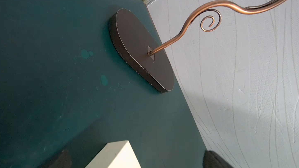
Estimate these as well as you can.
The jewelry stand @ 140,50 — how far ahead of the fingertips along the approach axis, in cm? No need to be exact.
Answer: 21
